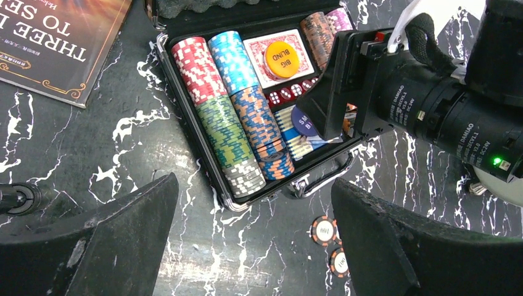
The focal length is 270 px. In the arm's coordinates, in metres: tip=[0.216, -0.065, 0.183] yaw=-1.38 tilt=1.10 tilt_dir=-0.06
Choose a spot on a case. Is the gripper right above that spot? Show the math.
Case: pixel (262, 18)
Where the gripper would land: (188, 189)
Gap right in the image: about 0.073 m
Gap up in the image: about 0.210 m
Image right, in the arm's axes = (cos(yaw), sin(yaw)) = (cos(-1.38), sin(-1.38)) = (0.190, -0.982)
Image up, in the arm's axes = (-sin(yaw), cos(yaw)) = (0.982, 0.190)
Move = gap right * image right + gap up * image up = 0.073 * (0.190, -0.982) + 0.210 * (0.982, 0.190) = (0.220, -0.032) m
Goal = tip + move = (0.216, -0.065) + (0.220, -0.032) = (0.436, -0.097) m
Length of the move = sqrt(0.220^2 + (-0.032)^2) = 0.222 m
Lined up (within 0.02 m)? 0.222 >= 0.02, so no
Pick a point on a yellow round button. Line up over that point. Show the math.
Yellow round button: pixel (282, 61)
Where the gripper would land: (188, 189)
Gap right in the image: about 0.103 m
Gap up in the image: about 0.160 m
Image right, in the arm's axes = (cos(yaw), sin(yaw)) = (cos(-1.38), sin(-1.38)) = (0.190, -0.982)
Image up, in the arm's axes = (-sin(yaw), cos(yaw)) = (0.982, 0.190)
Move = gap right * image right + gap up * image up = 0.103 * (0.190, -0.982) + 0.160 * (0.982, 0.190) = (0.177, -0.071) m
Goal = tip + move = (0.216, -0.065) + (0.177, -0.071) = (0.393, -0.136) m
Length of the move = sqrt(0.177^2 + (-0.071)^2) = 0.191 m
Lined up to begin with (within 0.02 m)? 0.191 >= 0.02, so no
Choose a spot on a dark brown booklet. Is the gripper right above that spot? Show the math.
Dark brown booklet: pixel (58, 33)
Where the gripper would land: (188, 189)
Gap right in the image: about -0.136 m
Gap up in the image: about 0.151 m
Image right, in the arm's axes = (cos(yaw), sin(yaw)) = (cos(-1.38), sin(-1.38)) = (0.190, -0.982)
Image up, in the arm's axes = (-sin(yaw), cos(yaw)) = (0.982, 0.190)
Move = gap right * image right + gap up * image up = -0.136 * (0.190, -0.982) + 0.151 * (0.982, 0.190) = (0.122, 0.162) m
Goal = tip + move = (0.216, -0.065) + (0.122, 0.162) = (0.338, 0.097) m
Length of the move = sqrt(0.122^2 + 0.162^2) = 0.203 m
Lined up (within 0.02 m)? 0.203 >= 0.02, so no
